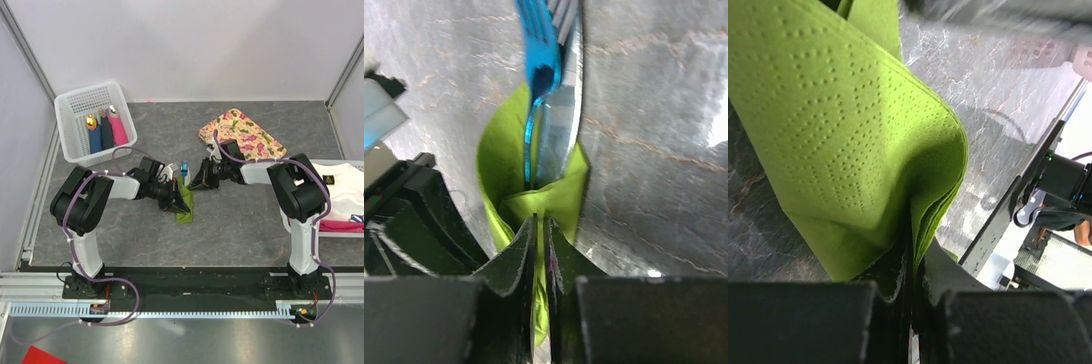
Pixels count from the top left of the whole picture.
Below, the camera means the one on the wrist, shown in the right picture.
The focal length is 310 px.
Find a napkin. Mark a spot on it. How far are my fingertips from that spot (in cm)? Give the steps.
Where the fingertips would meet: pixel (915, 228), depth ≈ 14.9 cm
Napkin: pixel (860, 150), depth ≈ 8.6 cm
Forward = object depth - fingertip depth = 8.6 - 14.9 = -6.3 cm
Right of the fingertips ≈ -1.5 cm
Down from the fingertips ≈ -3.0 cm
Distance = √(forward² + right² + down²) = √((-6.3)² + (-1.5)² + (-3.0)²) = 7.1 cm
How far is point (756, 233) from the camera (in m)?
0.087
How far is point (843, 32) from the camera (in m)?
0.063
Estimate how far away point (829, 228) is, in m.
0.104
